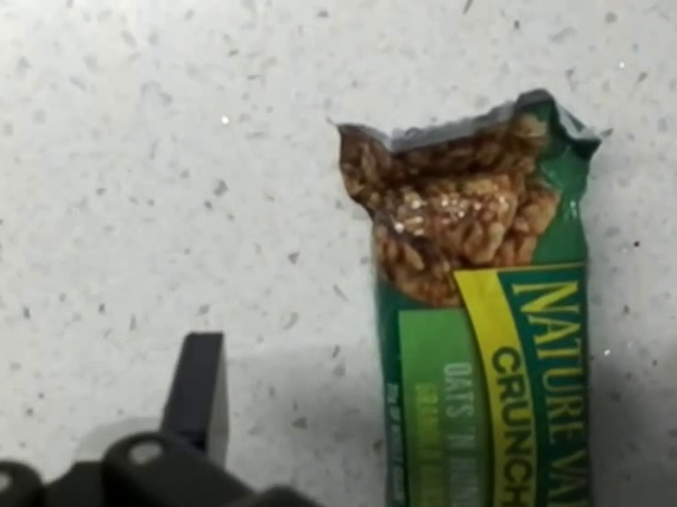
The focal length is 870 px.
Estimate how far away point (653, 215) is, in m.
0.183
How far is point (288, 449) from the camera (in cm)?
19.4
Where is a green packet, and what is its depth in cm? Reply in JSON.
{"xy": [464, 187], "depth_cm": 16.3}
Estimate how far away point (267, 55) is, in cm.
18.6
